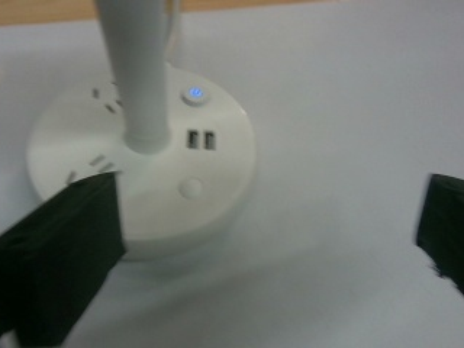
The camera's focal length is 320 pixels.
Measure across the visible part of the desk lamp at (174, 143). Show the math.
Real size ~ 11.5 cm
Edges: (65, 91), (252, 181)
Size in the image = sqrt((252 - 65)**2 + (181 - 91)**2) = 208 px
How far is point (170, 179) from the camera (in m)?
0.15
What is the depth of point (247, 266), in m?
0.17
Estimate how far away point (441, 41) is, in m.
0.32
